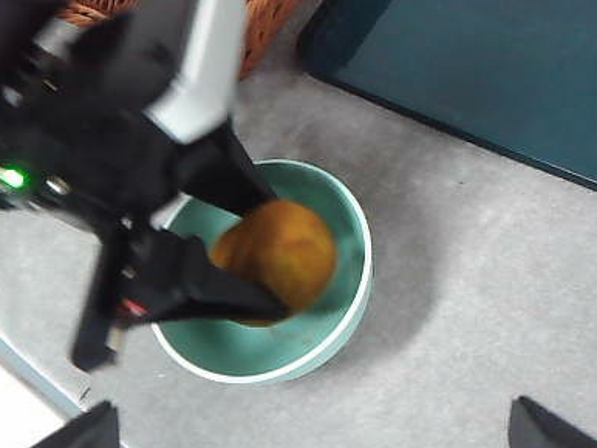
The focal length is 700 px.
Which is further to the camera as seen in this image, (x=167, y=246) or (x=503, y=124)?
(x=503, y=124)

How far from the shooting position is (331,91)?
1.471 feet

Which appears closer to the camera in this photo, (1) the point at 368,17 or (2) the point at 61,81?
(2) the point at 61,81

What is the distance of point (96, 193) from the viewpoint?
25.0cm

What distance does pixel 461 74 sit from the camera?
0.42m

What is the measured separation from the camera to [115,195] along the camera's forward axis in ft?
0.83

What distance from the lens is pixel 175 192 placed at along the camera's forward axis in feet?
0.90

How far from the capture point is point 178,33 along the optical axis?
225 millimetres

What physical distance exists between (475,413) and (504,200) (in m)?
0.12

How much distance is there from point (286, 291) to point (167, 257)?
0.07 m

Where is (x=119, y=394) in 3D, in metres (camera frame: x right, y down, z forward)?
(-0.103, 0.099, 0.401)

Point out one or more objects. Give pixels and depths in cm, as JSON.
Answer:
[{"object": "black tray", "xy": [551, 40], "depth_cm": 40.9}]

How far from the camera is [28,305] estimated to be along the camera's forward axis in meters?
0.45

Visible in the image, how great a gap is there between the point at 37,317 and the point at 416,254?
242 mm

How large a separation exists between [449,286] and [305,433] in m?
0.11

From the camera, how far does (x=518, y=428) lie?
0.375ft

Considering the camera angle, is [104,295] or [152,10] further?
[104,295]

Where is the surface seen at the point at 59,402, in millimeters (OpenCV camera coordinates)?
(-142, 106, 415)
